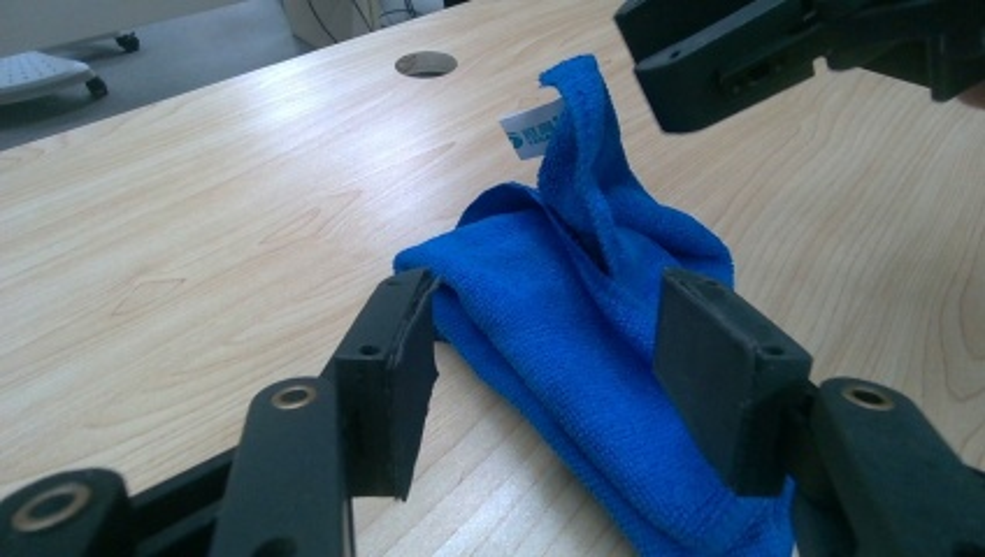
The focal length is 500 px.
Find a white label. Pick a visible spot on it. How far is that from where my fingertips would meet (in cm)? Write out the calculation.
Where the fingertips would meet: at (539, 307), depth: about 11.2 cm
White label: at (528, 126), depth: about 17.9 cm
Ahead = object depth - fingertip depth = 17.9 - 11.2 = 6.7 cm
Right of the fingertips: about 0.3 cm
Down from the fingertips: about -6.1 cm
Straight-line distance = sqrt(ahead^2 + right^2 + down^2) = sqrt(6.7^2 + 0.3^2 + (-6.1)^2) = 9.1 cm
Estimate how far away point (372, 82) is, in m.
0.38
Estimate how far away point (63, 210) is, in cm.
27.1
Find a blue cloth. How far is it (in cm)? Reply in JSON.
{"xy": [556, 254], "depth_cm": 20.0}
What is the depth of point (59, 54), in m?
1.46
